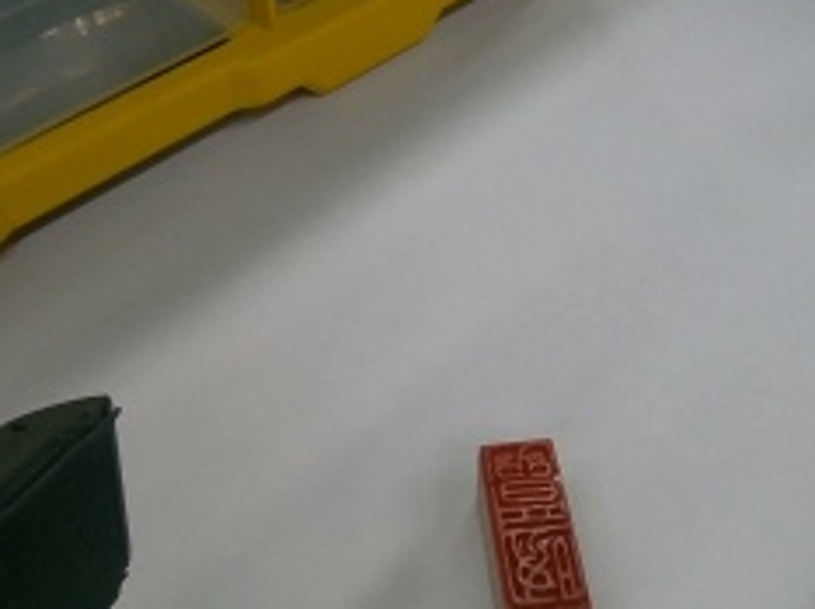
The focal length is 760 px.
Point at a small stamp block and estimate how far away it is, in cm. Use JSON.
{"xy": [538, 568], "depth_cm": 13.6}
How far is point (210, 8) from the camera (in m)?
0.221
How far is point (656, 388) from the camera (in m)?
0.184
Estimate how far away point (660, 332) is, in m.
0.194
